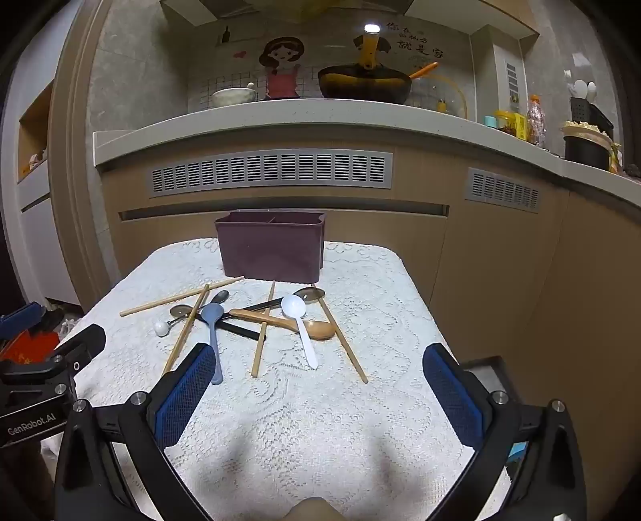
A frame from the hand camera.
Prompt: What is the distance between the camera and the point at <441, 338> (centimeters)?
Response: 29.2 cm

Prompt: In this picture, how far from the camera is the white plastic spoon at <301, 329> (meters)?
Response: 0.298 m

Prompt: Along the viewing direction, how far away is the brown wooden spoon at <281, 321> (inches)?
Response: 12.3 in

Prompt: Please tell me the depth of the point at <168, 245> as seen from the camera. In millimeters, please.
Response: 557 mm

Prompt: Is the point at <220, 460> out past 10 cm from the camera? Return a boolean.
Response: true

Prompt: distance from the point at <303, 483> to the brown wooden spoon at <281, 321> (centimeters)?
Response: 20.5 cm

